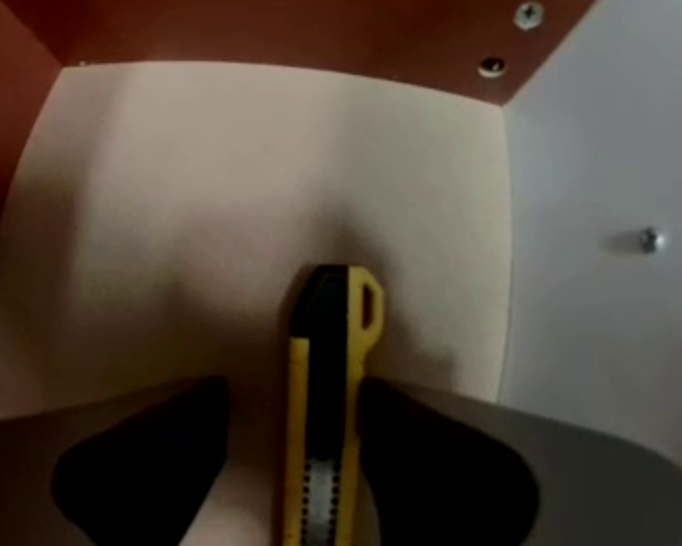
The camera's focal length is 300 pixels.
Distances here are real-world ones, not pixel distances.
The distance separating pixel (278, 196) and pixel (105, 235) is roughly 3 inches.
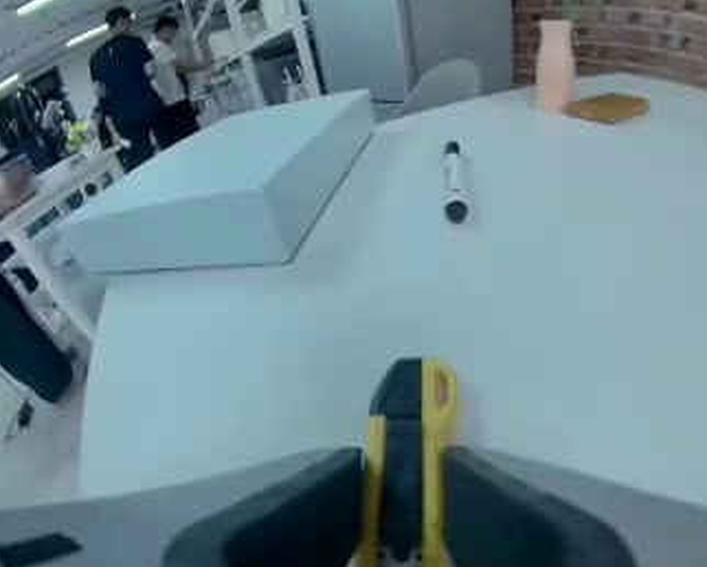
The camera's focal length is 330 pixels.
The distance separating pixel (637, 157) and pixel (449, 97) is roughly 24 inches.
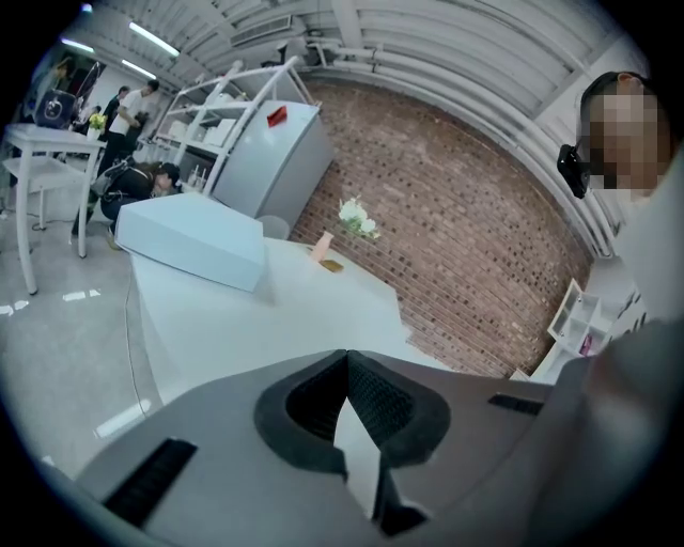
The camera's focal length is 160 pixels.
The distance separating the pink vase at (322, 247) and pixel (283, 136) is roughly 32 inches.
